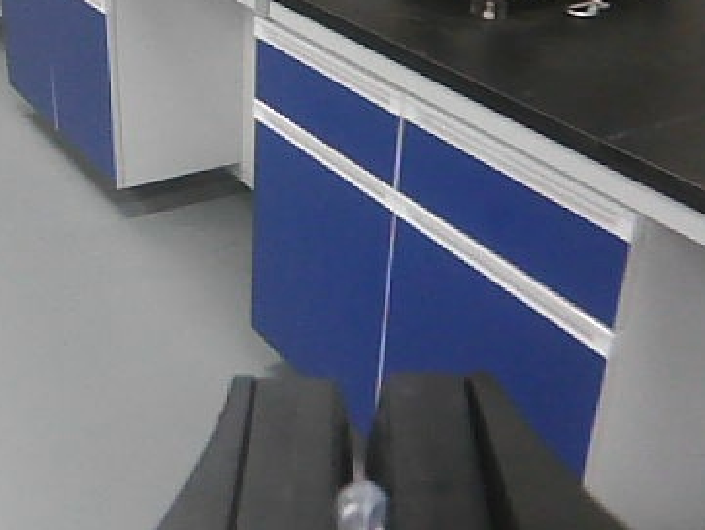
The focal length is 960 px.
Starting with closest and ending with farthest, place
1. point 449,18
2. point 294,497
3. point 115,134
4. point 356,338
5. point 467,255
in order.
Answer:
point 294,497 < point 467,255 < point 449,18 < point 356,338 < point 115,134

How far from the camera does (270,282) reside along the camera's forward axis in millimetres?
1651

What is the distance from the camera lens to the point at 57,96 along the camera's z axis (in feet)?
7.891

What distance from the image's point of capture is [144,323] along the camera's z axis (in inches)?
74.95

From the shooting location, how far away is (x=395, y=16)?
1.284m

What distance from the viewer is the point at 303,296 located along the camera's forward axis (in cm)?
156.6

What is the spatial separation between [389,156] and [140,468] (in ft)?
2.203

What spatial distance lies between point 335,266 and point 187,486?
53.63 inches

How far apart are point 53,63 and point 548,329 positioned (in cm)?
169.4

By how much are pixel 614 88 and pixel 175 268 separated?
1.222 metres

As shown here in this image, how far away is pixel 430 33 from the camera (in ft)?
4.017

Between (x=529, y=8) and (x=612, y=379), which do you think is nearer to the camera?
(x=612, y=379)

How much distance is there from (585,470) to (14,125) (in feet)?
6.818

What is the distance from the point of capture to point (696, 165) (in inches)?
35.62

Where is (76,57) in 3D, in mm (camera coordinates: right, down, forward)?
(-645, -486, 2215)

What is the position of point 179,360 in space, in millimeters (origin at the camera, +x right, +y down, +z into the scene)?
(-323, 177, 1808)

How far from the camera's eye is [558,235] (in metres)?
1.057

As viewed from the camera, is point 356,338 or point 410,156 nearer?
point 410,156

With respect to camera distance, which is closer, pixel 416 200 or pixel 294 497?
pixel 294 497

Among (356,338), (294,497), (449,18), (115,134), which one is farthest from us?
(115,134)

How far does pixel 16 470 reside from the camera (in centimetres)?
154.4

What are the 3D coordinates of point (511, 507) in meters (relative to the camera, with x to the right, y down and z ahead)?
(0.015, 0.022, 0.091)

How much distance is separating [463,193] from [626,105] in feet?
0.742
